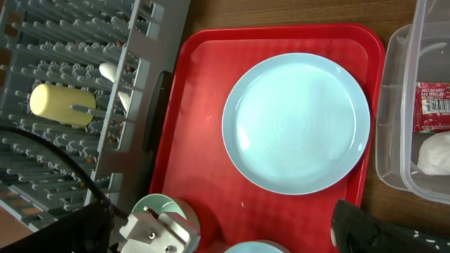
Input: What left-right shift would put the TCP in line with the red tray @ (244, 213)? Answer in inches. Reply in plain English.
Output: To be in line with the red tray @ (244, 213), the fingertips should slide 1.1 inches right.
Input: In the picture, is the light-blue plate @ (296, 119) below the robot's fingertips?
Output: No.
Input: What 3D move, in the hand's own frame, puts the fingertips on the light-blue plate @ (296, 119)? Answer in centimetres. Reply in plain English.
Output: In the gripper's own frame, the offset from the fingertips to the light-blue plate @ (296, 119) is 9.7 centimetres right, 4.9 centimetres down and 21.1 centimetres forward.
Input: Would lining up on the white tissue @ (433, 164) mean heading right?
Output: yes
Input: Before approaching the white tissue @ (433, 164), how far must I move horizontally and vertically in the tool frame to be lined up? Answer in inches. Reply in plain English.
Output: The alignment correction needed for the white tissue @ (433, 164) in the gripper's frame is 7.9 inches right and 2.1 inches down.
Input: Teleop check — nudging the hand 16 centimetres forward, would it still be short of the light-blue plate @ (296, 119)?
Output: yes
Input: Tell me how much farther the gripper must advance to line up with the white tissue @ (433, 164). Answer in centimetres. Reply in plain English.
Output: To be level with the white tissue @ (433, 164), the gripper must still advance 11.2 centimetres.
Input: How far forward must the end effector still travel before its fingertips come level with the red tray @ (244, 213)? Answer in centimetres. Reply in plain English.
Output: Along the tool axis, the red tray @ (244, 213) sits beyond the tool tip by 17.0 centimetres.
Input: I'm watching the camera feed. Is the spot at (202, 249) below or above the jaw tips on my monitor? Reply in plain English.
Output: The spot at (202, 249) appears below the jaw tips in the 2D image.
